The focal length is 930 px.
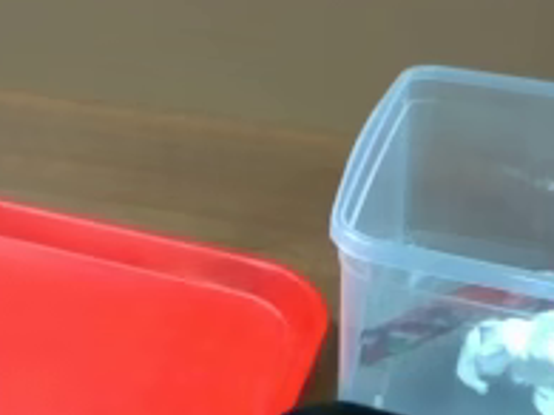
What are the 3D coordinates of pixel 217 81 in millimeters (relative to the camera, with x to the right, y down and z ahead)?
(-42, -89, 639)

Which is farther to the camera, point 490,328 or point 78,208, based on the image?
point 78,208

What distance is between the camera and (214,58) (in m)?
0.632

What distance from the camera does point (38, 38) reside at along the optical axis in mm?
649

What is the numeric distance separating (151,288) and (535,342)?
0.688ft

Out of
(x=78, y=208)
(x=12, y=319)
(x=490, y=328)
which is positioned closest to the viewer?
(x=490, y=328)

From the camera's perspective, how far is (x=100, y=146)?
595mm

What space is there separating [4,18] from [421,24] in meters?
0.293

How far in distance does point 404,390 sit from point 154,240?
0.583 feet

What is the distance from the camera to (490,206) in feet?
1.553

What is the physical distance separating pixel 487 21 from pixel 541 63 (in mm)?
45

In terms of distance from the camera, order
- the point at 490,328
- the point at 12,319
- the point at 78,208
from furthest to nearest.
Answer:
the point at 78,208, the point at 12,319, the point at 490,328

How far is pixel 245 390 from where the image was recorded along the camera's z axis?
394 mm

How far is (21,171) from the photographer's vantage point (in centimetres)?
55.8

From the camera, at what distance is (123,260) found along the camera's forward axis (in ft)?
1.540

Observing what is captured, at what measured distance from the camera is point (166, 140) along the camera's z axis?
2.000 feet

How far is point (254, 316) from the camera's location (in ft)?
1.435

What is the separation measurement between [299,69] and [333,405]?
34.0 centimetres

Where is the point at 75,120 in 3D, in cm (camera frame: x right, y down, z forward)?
(-13.8, -6.0, 62.9)

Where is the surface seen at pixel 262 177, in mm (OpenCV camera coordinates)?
(-9, -19, 568)

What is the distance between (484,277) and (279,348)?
14.7 centimetres

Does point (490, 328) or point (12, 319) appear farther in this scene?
point (12, 319)
